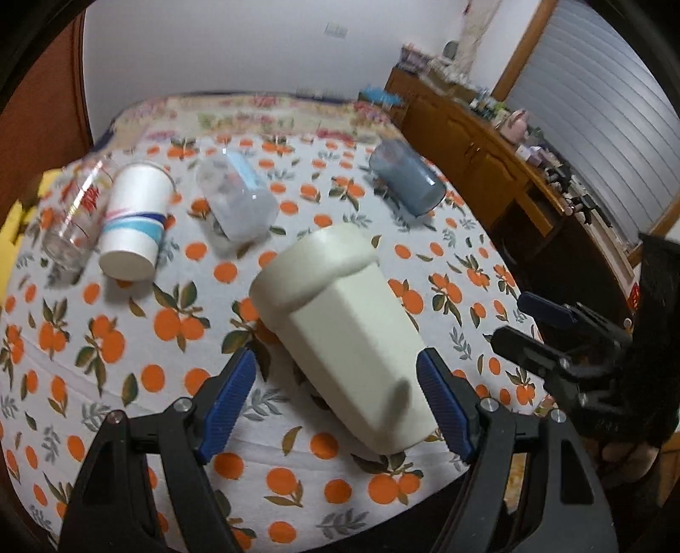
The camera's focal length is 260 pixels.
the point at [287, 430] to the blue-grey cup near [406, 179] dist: 12 inches
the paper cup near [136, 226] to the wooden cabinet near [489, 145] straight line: 63 inches
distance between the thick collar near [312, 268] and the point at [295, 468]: 5 inches
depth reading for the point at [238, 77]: 55 inches
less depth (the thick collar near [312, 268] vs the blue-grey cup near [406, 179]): The thick collar
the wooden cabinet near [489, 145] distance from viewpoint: 45 inches
